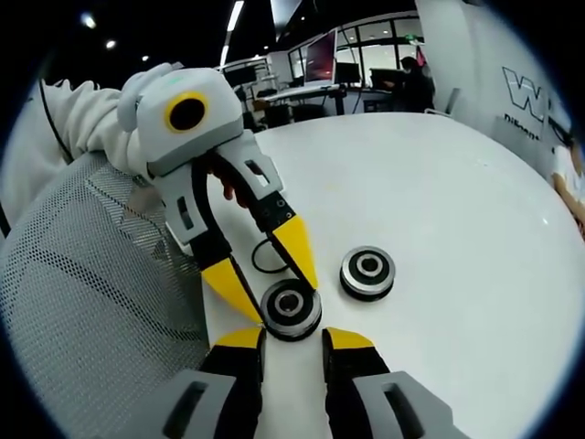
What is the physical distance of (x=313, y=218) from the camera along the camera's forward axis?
20.7 centimetres

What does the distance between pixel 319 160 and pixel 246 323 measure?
27.0 centimetres

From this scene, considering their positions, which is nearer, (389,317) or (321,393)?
(321,393)

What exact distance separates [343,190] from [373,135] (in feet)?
0.840

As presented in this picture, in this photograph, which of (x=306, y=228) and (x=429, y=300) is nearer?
(x=429, y=300)

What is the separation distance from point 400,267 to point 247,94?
3.586 m

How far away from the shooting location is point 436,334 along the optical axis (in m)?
0.100

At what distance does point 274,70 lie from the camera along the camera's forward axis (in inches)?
125.93

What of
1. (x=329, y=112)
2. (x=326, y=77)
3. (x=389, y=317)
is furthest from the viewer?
(x=329, y=112)

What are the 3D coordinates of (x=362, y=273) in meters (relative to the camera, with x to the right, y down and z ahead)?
(0.048, 0.029, 0.129)

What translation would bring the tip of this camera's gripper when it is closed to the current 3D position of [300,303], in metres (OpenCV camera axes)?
(0.000, -0.015, -0.003)

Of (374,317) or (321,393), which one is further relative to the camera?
(374,317)

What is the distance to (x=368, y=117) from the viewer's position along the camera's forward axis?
523 mm

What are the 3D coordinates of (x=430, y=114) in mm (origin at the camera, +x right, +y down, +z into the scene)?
(647, -560, 618)

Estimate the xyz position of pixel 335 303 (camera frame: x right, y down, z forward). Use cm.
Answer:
(3.1, 5.3, 13.7)

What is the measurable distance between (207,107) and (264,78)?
3597mm

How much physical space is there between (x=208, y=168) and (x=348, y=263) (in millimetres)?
139

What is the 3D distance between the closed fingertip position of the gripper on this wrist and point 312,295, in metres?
0.020

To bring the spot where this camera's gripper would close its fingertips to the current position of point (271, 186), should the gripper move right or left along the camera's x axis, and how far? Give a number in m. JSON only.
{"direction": "left", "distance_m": 0.020}

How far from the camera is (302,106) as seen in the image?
189.1 centimetres

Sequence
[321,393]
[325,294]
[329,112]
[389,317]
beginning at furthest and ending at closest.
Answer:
[329,112] > [325,294] > [389,317] > [321,393]

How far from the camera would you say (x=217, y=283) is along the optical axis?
11.1cm

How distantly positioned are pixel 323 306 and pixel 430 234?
0.134 meters

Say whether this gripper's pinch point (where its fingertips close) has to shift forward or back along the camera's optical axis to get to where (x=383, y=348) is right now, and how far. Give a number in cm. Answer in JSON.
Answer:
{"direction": "back", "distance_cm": 2.1}

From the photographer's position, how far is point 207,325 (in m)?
0.136

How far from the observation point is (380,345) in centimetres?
10.7

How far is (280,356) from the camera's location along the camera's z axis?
0.374 feet
